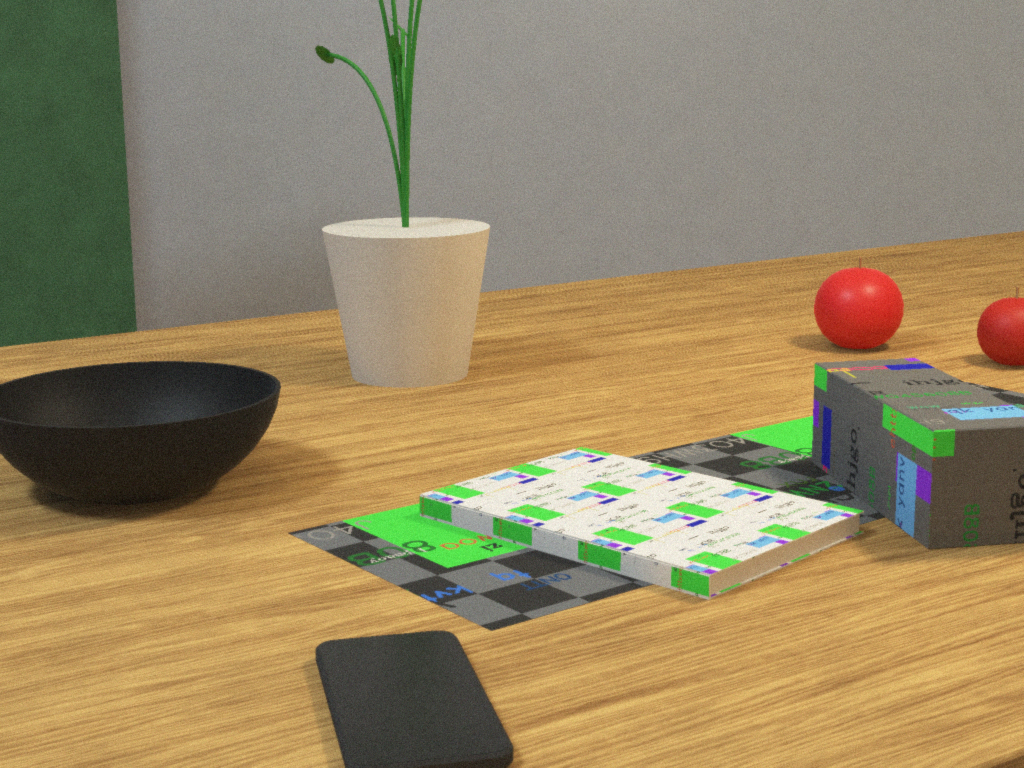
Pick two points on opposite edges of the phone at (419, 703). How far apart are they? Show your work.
Real span ~ 7.0 cm
Edges: (330, 711), (487, 697)
Apparent span = sqrt((487 - 330)**2 + (711 - 697)**2) = 158 px
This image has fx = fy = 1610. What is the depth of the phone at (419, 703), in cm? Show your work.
Depth = focal length * real span / apparent span = 1610 * 7.0 / 158 = 71.3 cm
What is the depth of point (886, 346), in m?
1.520
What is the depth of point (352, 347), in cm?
138.2
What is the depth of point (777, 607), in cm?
84.7
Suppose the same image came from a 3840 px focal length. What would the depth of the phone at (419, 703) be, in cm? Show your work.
Depth = focal length * real span / apparent span = 3840 * 7.0 / 158 = 170.1 cm
